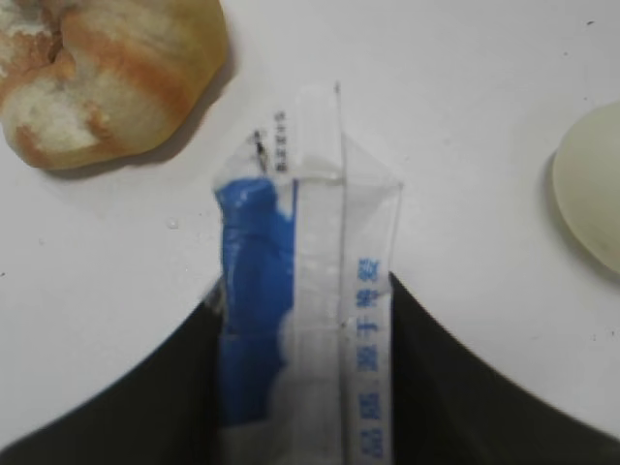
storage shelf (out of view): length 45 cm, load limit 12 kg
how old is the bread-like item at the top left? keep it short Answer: can't tell from a photo
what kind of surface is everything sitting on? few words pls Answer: a plain white surface
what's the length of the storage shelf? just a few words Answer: 45 cm
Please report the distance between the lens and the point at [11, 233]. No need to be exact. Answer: 197 millimeters
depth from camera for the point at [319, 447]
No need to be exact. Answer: 83 millimeters
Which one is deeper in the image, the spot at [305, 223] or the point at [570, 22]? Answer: The point at [570, 22]
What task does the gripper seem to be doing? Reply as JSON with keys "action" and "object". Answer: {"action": "holding or grasping", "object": "small packet with Chinese text"}
